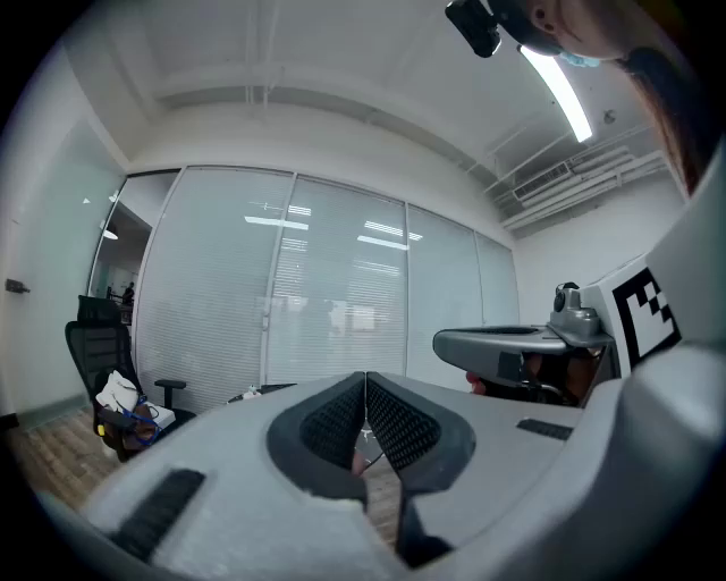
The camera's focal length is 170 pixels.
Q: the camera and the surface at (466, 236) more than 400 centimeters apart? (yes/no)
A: no
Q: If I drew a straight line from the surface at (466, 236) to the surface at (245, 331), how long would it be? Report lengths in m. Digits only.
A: 2.388
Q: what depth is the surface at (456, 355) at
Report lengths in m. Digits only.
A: 0.117
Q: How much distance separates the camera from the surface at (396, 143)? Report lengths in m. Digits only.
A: 1.716
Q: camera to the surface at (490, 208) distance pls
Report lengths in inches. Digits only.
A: 85.7
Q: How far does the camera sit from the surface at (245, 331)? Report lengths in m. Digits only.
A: 1.001
